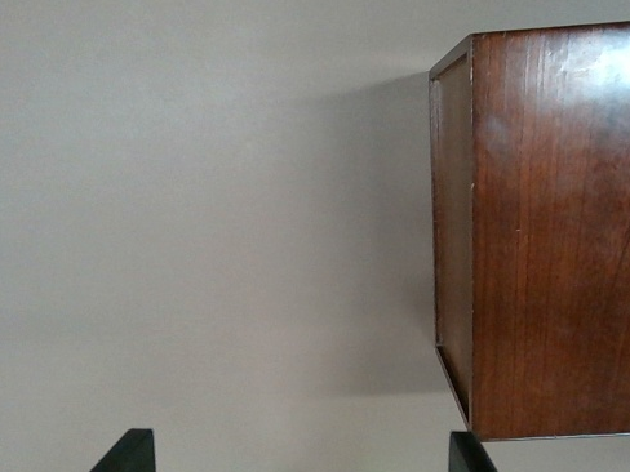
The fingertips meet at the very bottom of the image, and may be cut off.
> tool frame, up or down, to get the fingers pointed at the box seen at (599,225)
up
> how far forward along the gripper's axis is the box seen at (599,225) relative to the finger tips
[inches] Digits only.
9.6
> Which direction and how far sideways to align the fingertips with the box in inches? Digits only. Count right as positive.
8.8
